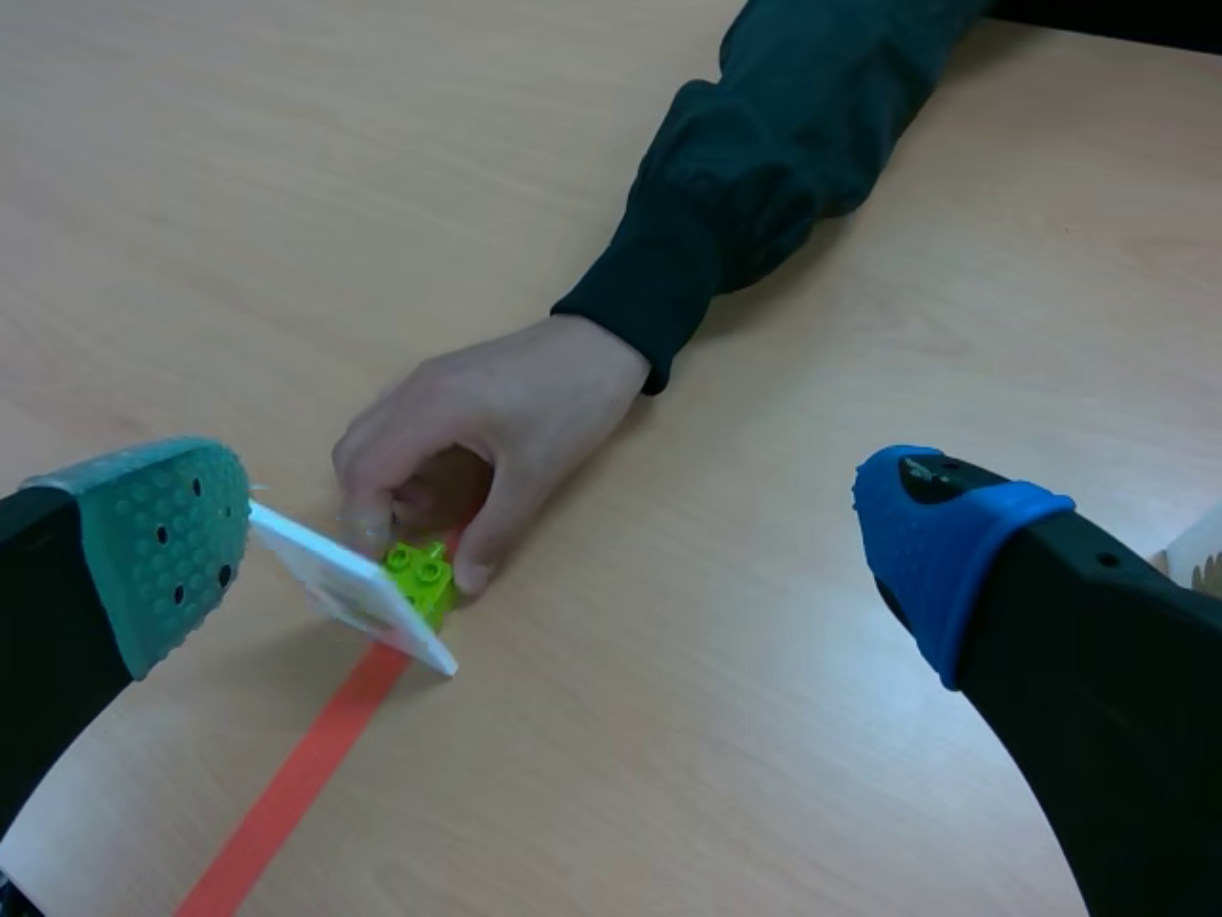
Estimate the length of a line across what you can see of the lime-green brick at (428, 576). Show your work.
Real span ~ 3.5 cm
Edge pixels: (403, 543), (451, 605)
Span in the image = sqrt((451 - 403)**2 + (605 - 543)**2) = 78 px
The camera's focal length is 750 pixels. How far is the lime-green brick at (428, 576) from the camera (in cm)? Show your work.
Depth = focal length * real span / span in the image = 750 * 3.5 / 78 = 33.7 cm
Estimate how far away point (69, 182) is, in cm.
52.8
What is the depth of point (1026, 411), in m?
0.361
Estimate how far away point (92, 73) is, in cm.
60.3
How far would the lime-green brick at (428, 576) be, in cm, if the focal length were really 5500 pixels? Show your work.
Depth = focal length * real span / span in the image = 5500 * 3.5 / 78 = 246.8 cm
